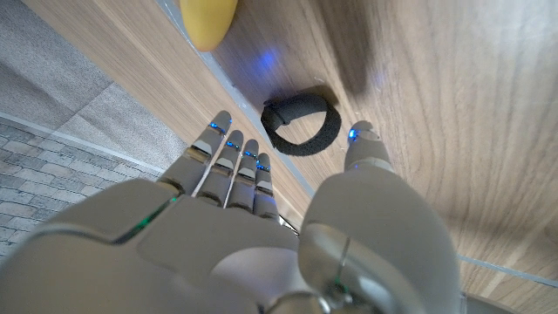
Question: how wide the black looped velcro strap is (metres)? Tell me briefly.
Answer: Probably around 0.06 m.

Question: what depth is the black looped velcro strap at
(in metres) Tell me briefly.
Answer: It's roughly 0.17 m from the lens.

